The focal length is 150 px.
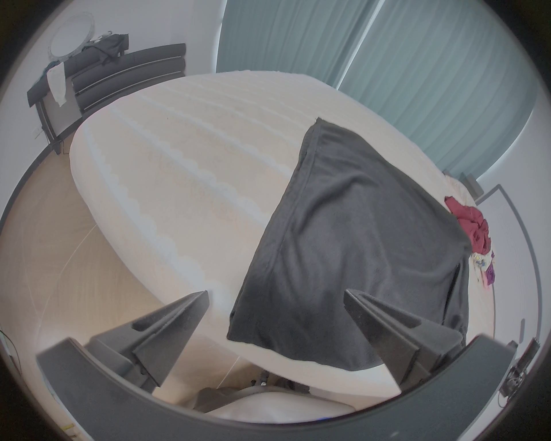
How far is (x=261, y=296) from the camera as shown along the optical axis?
0.10 m

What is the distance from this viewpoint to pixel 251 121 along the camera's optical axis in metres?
0.23

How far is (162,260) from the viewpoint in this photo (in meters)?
0.10

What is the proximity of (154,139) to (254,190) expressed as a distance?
167mm

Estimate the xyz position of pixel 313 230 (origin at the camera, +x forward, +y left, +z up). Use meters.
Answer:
(0.142, -0.038, -0.010)

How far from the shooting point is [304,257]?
0.13 metres

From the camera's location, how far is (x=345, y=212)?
167 millimetres

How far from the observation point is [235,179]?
0.508 ft

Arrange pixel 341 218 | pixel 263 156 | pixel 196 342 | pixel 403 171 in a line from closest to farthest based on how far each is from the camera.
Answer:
pixel 196 342
pixel 341 218
pixel 263 156
pixel 403 171

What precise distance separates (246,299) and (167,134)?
0.23 meters

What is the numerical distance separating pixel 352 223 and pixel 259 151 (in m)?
0.15

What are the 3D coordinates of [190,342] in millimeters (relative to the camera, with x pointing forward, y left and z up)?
(77, 59, -85)

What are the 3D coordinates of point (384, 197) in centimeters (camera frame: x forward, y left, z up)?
(21.4, -18.2, 3.8)

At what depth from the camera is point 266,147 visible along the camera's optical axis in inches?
7.86

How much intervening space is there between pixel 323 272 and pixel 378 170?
0.851 ft

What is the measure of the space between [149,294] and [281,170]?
0.18 metres

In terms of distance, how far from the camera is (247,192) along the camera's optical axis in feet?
0.49

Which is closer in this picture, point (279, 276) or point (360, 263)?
point (279, 276)

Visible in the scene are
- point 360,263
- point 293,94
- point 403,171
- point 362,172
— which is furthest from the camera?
point 293,94

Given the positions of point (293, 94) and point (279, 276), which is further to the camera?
point (293, 94)

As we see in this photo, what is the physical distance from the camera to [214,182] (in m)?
0.15

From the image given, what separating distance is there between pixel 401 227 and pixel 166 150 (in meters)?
0.35

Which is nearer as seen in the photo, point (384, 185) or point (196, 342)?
point (196, 342)
